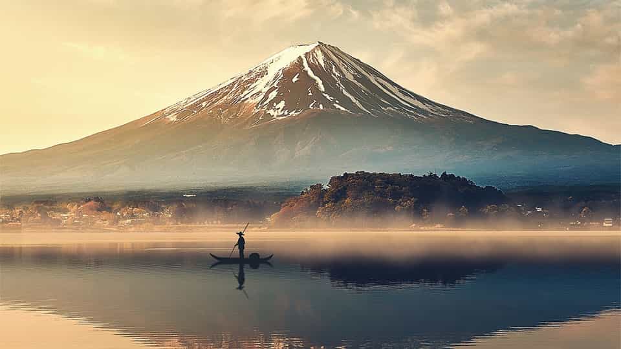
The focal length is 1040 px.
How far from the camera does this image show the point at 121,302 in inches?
2071

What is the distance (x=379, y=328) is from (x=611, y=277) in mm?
29300

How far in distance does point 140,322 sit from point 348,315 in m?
9.14

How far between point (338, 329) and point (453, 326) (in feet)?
15.6

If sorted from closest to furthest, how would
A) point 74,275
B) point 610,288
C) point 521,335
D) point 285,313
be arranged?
point 521,335
point 285,313
point 610,288
point 74,275

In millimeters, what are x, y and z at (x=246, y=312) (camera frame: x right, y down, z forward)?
(-2983, 6400, 47969)

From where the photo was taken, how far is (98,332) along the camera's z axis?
41.3 meters

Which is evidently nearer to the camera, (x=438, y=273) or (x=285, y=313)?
(x=285, y=313)

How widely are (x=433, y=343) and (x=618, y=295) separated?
20410 mm

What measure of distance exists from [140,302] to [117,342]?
14.0 meters

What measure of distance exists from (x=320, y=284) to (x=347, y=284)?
1804 mm

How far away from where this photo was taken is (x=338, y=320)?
4422cm

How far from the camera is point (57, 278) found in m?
67.1

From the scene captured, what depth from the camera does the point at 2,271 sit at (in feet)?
241

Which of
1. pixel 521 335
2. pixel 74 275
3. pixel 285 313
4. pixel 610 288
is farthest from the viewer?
pixel 74 275

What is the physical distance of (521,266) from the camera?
3049 inches

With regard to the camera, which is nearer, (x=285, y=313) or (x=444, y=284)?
(x=285, y=313)

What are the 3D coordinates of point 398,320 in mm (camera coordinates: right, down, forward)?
(3737, 6201, 43812)

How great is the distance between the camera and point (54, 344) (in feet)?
125

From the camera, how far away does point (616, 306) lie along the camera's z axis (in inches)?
1938

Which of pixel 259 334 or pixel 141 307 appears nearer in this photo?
pixel 259 334

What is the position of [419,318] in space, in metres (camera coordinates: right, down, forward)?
(4.72, 6.23, 44.78)

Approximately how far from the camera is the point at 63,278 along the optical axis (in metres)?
66.6
